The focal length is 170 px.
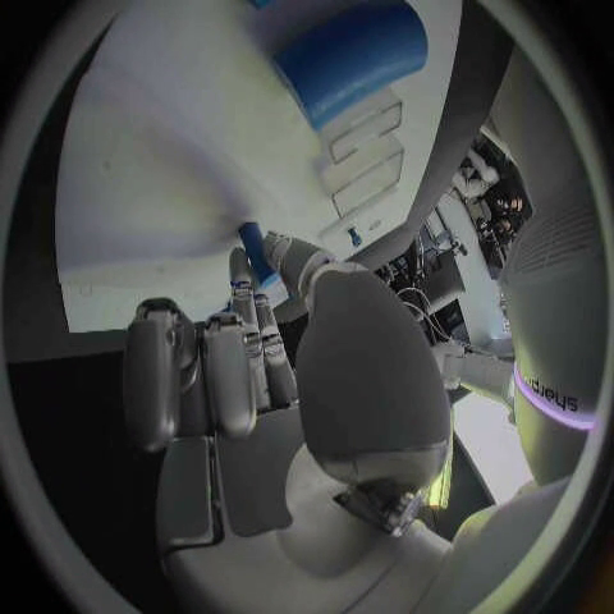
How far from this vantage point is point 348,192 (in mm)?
129

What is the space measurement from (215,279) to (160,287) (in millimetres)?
63

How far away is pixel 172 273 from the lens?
132 mm

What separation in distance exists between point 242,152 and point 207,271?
112mm

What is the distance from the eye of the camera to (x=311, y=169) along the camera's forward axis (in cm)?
11.5

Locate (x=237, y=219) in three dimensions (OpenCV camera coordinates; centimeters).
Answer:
(-5.3, -5.5, 12.4)

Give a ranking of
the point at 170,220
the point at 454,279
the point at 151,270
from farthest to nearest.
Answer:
1. the point at 454,279
2. the point at 151,270
3. the point at 170,220

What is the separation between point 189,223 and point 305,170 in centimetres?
9.0

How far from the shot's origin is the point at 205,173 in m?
0.079

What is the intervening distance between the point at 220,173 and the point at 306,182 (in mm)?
67

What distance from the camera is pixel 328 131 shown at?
89mm

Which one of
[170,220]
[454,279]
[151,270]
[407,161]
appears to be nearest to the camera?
[170,220]

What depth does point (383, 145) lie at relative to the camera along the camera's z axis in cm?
9.7

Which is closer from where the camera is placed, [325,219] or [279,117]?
[279,117]

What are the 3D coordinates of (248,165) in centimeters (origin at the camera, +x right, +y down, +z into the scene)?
(-3.4, -6.9, 9.0)

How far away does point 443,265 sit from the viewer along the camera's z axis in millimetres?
1243

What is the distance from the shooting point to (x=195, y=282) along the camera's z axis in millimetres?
165

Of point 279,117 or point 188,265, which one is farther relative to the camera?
point 188,265

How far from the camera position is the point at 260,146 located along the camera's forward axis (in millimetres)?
83

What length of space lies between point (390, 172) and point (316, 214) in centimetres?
8.0

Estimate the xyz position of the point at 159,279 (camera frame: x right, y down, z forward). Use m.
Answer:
(-0.137, -0.020, 0.128)

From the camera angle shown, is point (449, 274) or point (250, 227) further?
point (449, 274)

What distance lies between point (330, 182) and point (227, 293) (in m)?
0.182
